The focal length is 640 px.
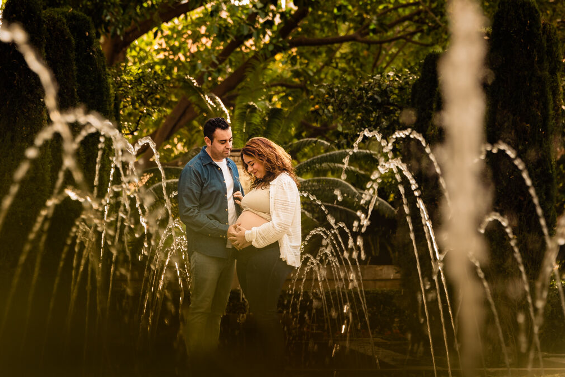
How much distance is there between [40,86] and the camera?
7.42m

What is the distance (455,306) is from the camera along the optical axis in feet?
25.9

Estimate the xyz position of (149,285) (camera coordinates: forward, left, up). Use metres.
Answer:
(9.81, 2.05, -1.49)

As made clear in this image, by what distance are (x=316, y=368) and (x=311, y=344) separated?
6.00 ft

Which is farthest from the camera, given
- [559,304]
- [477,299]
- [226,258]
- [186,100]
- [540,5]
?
[186,100]

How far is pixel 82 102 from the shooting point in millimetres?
8881

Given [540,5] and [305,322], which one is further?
[540,5]

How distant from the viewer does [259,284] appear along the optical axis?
464cm

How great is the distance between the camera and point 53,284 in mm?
7254

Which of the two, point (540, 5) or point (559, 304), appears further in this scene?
point (540, 5)

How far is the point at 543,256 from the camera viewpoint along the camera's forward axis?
7075 millimetres

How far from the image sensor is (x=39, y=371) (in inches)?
220

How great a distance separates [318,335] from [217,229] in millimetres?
4427

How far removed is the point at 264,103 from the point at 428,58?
4.69 meters

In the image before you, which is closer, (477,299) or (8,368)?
(8,368)

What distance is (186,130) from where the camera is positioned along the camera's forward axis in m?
19.8

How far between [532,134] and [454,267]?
1912 millimetres

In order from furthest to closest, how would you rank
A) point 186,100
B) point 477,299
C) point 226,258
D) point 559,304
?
point 186,100, point 559,304, point 477,299, point 226,258

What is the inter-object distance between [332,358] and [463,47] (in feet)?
14.5

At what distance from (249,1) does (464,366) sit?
8.65 meters

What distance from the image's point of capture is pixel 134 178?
8942 millimetres

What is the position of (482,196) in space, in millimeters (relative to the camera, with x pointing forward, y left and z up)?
(7367, -2309, -94)

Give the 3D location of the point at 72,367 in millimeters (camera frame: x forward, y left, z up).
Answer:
(5832, 1915, -1628)
